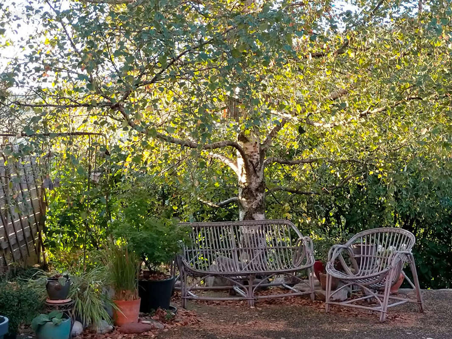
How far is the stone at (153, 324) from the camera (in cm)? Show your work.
Opposite edges: (140, 321), (164, 325)
Real size ≈ 19.7 cm
Size in pixels = √((164 − 140)² + (325 − 321)²) = 24 px
Focal length ≈ 530 px
Depth = focal length × real size ÷ size in pixels = 530 × 19.7 ÷ 24 = 435.0 cm
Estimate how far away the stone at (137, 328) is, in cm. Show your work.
Opposite edges: (119, 329), (152, 326)
Real size ≈ 25.8 cm
Size in pixels = √((152 − 119)² + (329 − 326)²) = 33 px
Depth = focal length × real size ÷ size in pixels = 530 × 25.8 ÷ 33 = 414.4 cm
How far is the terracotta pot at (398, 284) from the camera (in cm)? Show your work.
Opposite edges: (402, 273), (392, 293)
Real size ≈ 23.6 cm
Size in pixels = √((402 − 392)² + (293 − 273)²) = 22 px
Depth = focal length × real size ÷ size in pixels = 530 × 23.6 ÷ 22 = 568.5 cm
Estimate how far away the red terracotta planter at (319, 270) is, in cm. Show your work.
Opposite edges: (318, 259), (319, 280)
Real size ≈ 22.4 cm
Size in pixels = √((319 − 318)² + (280 − 259)²) = 21 px
Depth = focal length × real size ÷ size in pixels = 530 × 22.4 ÷ 21 = 565.3 cm
